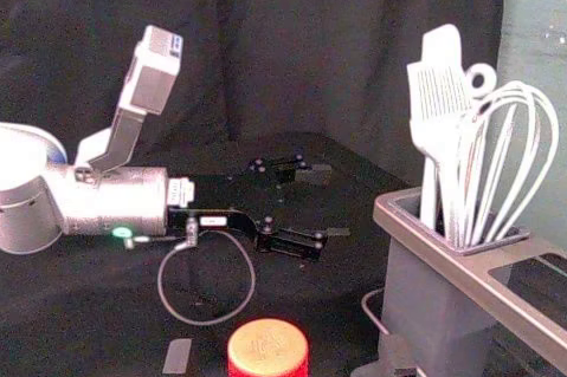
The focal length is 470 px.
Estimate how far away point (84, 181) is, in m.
0.357
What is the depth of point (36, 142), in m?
0.371
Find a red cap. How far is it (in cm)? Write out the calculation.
Pixel: (268, 351)
Endpoints: (229, 370), (307, 370)
Size in pixels = 307 − 229 = 78 px
Real size ≈ 2.7 cm
Distance from the camera = focal length × real size ÷ size in pixels = 470 × 2.7 ÷ 78 = 16.3 cm
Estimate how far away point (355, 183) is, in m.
0.690
